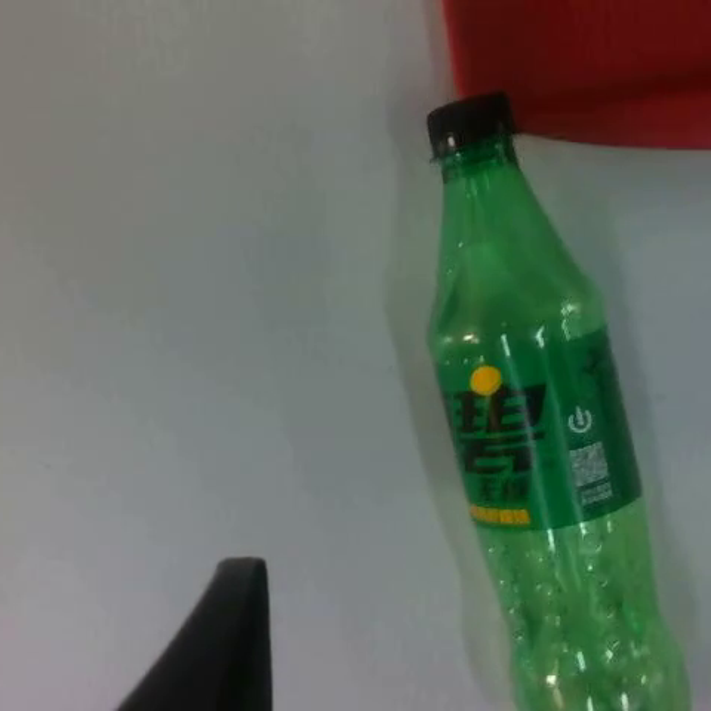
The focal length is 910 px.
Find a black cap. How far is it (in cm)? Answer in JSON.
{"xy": [467, 122], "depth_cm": 30.8}
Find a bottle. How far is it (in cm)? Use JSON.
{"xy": [519, 347], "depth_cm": 29.9}
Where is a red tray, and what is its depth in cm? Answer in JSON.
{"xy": [618, 73], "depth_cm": 34.3}
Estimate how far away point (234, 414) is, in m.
0.359
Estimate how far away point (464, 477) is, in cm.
32.4
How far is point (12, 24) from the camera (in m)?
0.347
